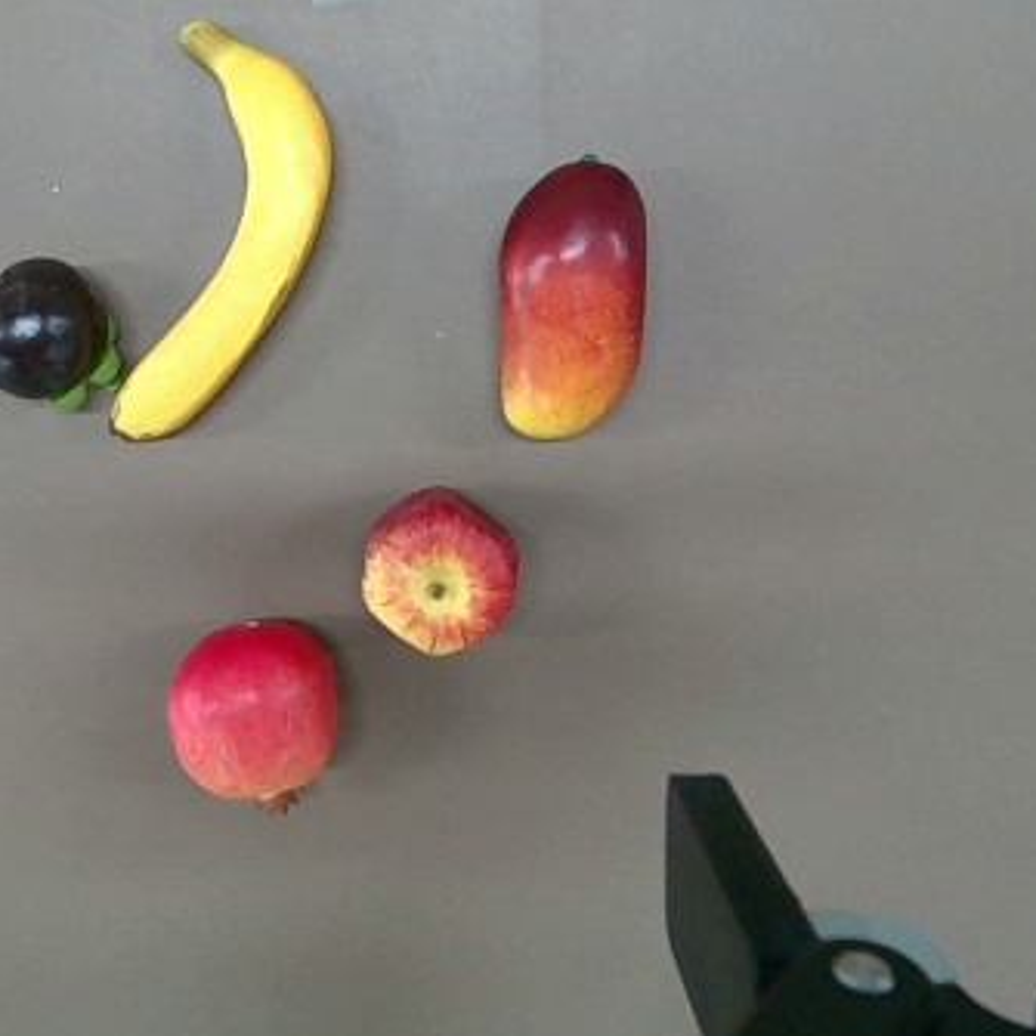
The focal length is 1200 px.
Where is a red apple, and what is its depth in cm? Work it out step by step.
Position in the image: (437, 579)
Edges: (385, 626), (494, 516)
Size in pixels = sqrt((494 - 385)^2 + (626 - 516)^2) = 155 px
Physical size: about 6.7 cm
Distance from the camera = focal length * physical size / size in pixels = 1200 * 6.7 / 155 = 51.9 cm
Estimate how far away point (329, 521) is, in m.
0.57
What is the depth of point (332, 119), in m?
0.55
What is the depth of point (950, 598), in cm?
56.5
